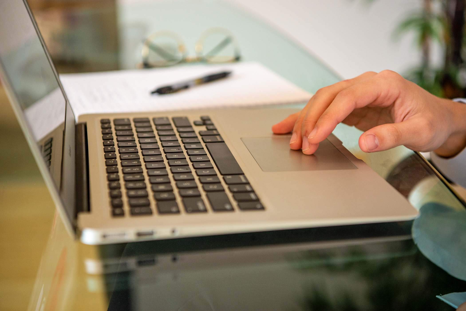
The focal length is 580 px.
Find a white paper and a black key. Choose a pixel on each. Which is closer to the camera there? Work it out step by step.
White paper: pixel (194, 97), depth ≈ 63.3 cm
Black key: pixel (224, 158), depth ≈ 45.9 cm
Depths: 45.9 < 63.3
Closer to the camera: black key
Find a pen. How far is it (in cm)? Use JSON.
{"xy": [190, 83], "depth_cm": 67.0}
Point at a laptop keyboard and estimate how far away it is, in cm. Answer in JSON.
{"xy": [171, 167], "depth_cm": 44.2}
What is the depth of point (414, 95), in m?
0.493
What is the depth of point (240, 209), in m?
0.396
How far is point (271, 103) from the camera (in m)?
0.619
